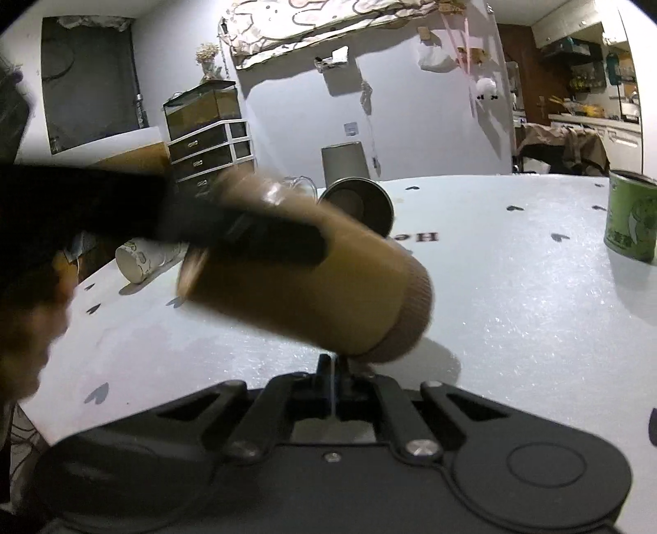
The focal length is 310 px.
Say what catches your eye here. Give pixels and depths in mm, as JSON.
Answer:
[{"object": "white paper cup", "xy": [143, 259], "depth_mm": 390}]

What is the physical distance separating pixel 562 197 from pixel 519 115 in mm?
3100

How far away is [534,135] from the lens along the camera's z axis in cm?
92.0

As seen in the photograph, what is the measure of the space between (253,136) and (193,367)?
1.329 m

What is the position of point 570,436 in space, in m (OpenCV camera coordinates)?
(0.054, 0.034, 0.048)

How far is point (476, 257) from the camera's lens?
277mm

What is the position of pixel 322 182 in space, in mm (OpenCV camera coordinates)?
(-57, -458, 1312)

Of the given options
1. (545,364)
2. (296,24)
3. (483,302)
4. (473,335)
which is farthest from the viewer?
(296,24)

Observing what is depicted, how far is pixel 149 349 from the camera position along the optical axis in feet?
0.802

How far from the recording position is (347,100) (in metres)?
1.095

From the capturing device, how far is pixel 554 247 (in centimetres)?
26.2

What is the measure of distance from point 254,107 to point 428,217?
1181mm

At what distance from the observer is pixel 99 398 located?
0.188 m

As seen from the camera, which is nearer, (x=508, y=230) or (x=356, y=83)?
(x=508, y=230)

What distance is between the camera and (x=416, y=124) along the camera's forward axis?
1078mm

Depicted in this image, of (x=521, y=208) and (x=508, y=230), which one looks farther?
(x=521, y=208)

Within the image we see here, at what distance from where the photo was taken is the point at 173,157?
3.817 feet

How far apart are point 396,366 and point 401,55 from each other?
1.239 metres
